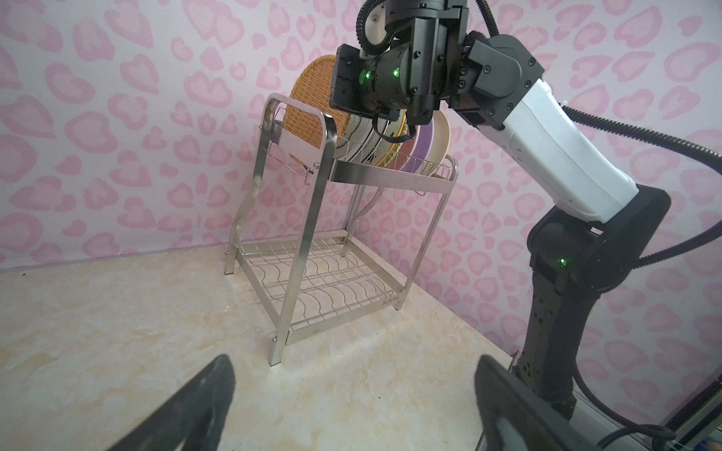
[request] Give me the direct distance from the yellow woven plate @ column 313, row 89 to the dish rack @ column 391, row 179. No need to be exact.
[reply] roughly 208 mm
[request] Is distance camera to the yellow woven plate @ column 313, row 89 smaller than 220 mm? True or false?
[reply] False.
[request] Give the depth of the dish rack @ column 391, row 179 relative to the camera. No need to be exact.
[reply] About 437 mm.
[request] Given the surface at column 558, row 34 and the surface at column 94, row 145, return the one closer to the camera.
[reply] Should be the surface at column 94, row 145.
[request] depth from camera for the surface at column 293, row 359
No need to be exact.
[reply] About 475 mm from the camera.
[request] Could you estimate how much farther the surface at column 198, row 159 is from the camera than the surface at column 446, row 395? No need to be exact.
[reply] It's 106 mm farther away.
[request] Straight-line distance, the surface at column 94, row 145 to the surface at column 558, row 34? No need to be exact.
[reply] That's roughly 1086 mm.
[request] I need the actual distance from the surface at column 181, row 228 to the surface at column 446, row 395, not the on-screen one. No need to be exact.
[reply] 729 mm
